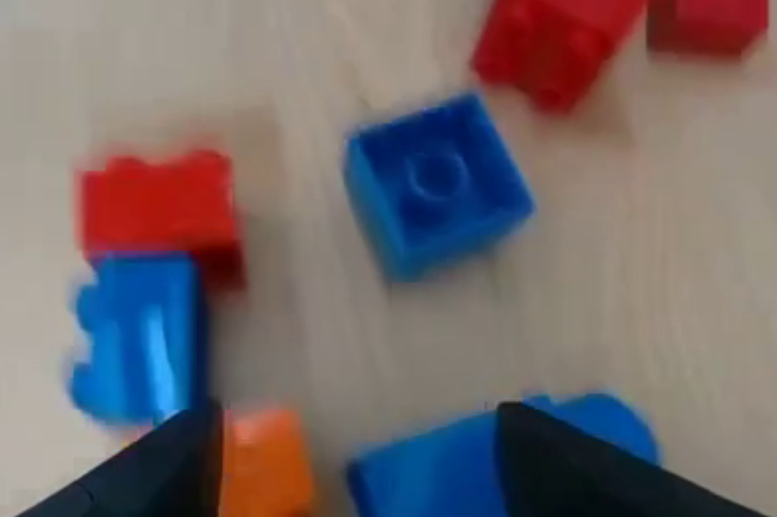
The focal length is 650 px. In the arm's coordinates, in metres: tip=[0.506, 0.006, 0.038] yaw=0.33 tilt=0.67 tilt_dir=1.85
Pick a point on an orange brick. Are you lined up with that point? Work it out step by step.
Orange brick: pixel (261, 470)
Spot straight below the gripper: (341, 466)
Offset right in the image ≈ -0.017 m
Offset up in the image ≈ -0.004 m
Image right, in the arm's axes = (cos(yaw), sin(yaw)) = (cos(0.33), sin(0.33)) = (0.946, 0.324)
Image up, in the arm's axes = (-sin(yaw), cos(yaw)) = (-0.324, 0.946)
Move = offset right · image right + offset up · image up = -0.017 · (0.946, 0.324) + (-0.004) · (-0.324, 0.946) = (-0.015, -0.009) m
Goal = tip + move = (0.506, 0.006) + (-0.015, -0.009) = (0.491, -0.003) m
Length of the move = √((-0.015)² + (-0.009)²) = 0.017 m
Lined up (within 0.02 m)? 0.017 < 0.02, so yes
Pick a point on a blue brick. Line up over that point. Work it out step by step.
Blue brick: pixel (456, 506)
Spot straight below the gripper: (341, 466)
Offset right in the image ≈ 0.018 m
Offset up in the image ≈ -0.010 m
Image right, in the arm's axes = (cos(yaw), sin(yaw)) = (cos(0.33), sin(0.33)) = (0.946, 0.324)
Image up, in the arm's axes = (-sin(yaw), cos(yaw)) = (-0.324, 0.946)
Move = offset right · image right + offset up · image up = 0.018 · (0.946, 0.324) + (-0.010) · (-0.324, 0.946) = (0.020, -0.004) m
Goal = tip + move = (0.506, 0.006) + (0.020, -0.004) = (0.526, 0.002) m
Length of the move = √(0.020² + (-0.004)²) = 0.02040 m
Already lined up (within 0.02 m)? 0.02040 ≥ 0.02, so no
